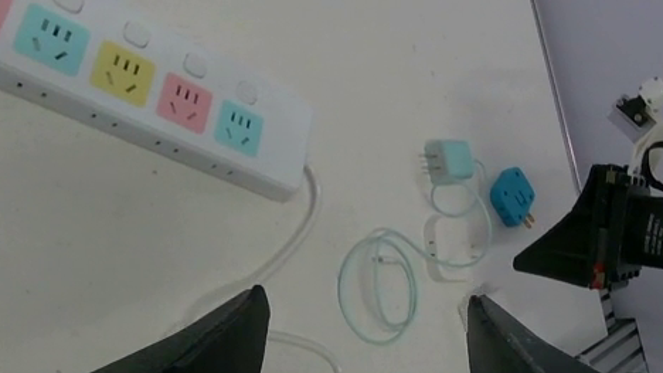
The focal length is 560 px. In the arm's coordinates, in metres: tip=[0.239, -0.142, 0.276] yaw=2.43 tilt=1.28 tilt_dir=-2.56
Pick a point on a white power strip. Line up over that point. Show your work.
White power strip: pixel (23, 29)
Where the gripper would land: (82, 355)
Error right in the image ≈ -0.071 m
Error up in the image ≈ 0.177 m
Image right, in the arm's axes = (cos(yaw), sin(yaw)) = (cos(2.43), sin(2.43)) = (-0.757, 0.653)
Image up, in the arm's axes = (-sin(yaw), cos(yaw)) = (-0.653, -0.757)
Move = error right * image right + error up * image up = -0.071 * (-0.757, 0.653) + 0.177 * (-0.653, -0.757) = (-0.062, -0.180) m
Goal = tip + move = (0.239, -0.142) + (-0.062, -0.180) = (0.177, -0.322) m
Distance to move = sqrt((-0.062)^2 + (-0.180)^2) = 0.190 m
Lined up before moving (within 0.02 m)? 0.190 >= 0.02, so no
